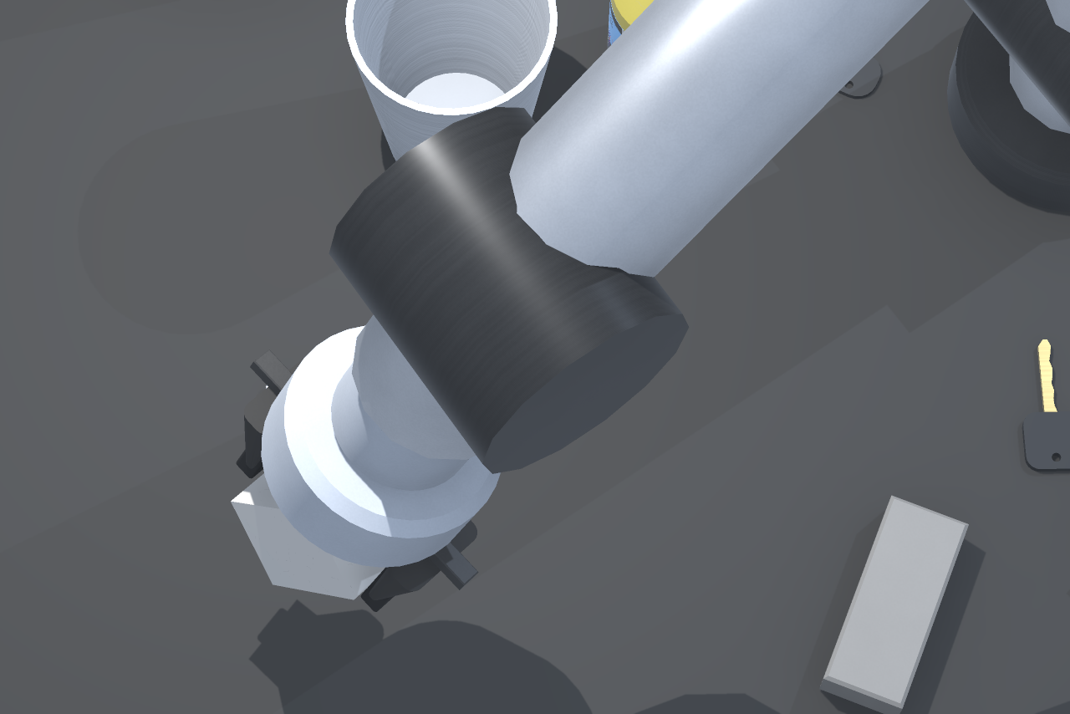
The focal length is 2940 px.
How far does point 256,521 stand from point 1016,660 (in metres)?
0.33

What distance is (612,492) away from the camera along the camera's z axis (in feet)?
4.12

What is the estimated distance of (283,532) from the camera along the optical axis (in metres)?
1.14

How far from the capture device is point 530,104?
4.049 ft

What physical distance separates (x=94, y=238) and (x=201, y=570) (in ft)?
0.53

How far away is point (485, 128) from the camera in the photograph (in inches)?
37.45

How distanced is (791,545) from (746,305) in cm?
11.0

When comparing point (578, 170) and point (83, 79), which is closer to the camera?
point (578, 170)

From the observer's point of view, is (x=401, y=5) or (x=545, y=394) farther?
(x=401, y=5)

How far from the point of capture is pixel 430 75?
1.31m

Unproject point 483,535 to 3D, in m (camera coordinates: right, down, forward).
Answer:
(-0.022, 0.076, 1.247)

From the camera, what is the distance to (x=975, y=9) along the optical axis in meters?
1.25

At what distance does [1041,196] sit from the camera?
1.29 meters

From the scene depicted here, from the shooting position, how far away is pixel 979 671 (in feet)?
4.03

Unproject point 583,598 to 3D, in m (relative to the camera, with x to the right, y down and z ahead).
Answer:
(0.021, 0.102, 1.238)

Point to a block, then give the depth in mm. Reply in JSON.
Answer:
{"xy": [894, 607], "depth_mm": 1216}

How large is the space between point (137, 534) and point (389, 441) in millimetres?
258

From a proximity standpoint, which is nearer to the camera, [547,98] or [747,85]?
[747,85]
